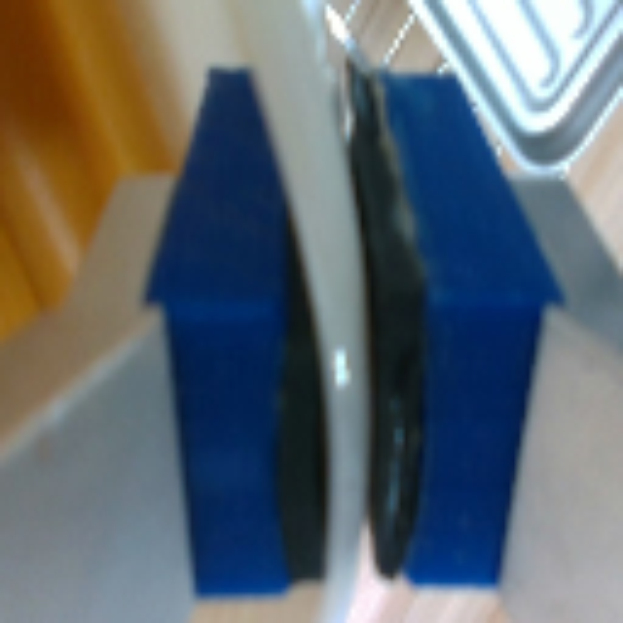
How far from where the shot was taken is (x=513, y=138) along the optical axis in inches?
15.26

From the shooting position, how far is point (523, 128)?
0.39m

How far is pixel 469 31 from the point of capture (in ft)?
1.15

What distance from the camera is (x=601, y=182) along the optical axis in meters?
0.43

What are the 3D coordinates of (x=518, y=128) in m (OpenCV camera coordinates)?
(0.132, -0.087, 0.387)

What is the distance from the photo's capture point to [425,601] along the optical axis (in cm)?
50.8

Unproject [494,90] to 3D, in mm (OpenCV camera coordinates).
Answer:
(111, -100, 368)

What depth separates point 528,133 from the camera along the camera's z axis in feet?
1.28

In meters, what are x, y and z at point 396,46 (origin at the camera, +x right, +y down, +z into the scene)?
(0.047, -0.110, 0.337)

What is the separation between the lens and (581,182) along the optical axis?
0.42 meters

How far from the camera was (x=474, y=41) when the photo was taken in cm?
35.4

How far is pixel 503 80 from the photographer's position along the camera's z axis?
0.37 metres
